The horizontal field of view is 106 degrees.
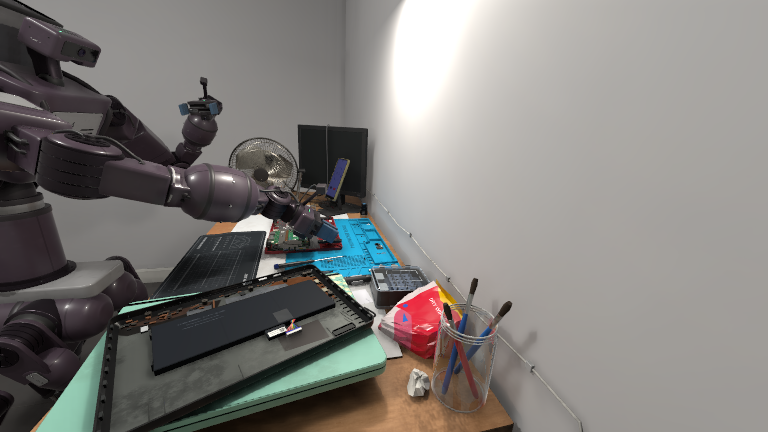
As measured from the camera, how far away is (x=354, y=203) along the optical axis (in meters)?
1.357

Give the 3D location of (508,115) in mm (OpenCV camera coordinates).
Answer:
(164, -132, 382)

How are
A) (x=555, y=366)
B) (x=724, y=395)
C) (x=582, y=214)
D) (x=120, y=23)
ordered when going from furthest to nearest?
(x=120, y=23)
(x=555, y=366)
(x=582, y=214)
(x=724, y=395)

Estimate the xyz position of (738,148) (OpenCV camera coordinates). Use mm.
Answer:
(219, -42, 179)

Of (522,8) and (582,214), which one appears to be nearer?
(582,214)

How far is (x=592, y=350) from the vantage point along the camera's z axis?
0.276 metres

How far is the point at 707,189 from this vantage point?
0.636ft

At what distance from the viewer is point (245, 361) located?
36.8cm

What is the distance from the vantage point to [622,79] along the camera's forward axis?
244 millimetres

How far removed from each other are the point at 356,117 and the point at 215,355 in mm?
1355

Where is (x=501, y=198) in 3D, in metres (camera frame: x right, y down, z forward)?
(0.162, -0.024, 0.401)

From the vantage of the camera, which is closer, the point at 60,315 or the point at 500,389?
the point at 500,389

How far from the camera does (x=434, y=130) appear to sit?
1.983ft

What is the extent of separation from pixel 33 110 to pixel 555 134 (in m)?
0.849

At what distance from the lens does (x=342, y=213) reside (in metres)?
1.170

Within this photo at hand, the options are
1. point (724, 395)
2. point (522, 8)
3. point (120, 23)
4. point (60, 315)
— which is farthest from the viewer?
point (120, 23)

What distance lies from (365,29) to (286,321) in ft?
4.144

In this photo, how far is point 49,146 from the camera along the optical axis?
451 millimetres

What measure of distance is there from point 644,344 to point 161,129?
2264 millimetres

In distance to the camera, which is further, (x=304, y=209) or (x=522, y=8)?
(x=304, y=209)

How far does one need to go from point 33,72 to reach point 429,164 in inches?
42.63

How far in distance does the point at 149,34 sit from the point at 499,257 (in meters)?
2.173

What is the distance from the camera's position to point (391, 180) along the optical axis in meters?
0.924
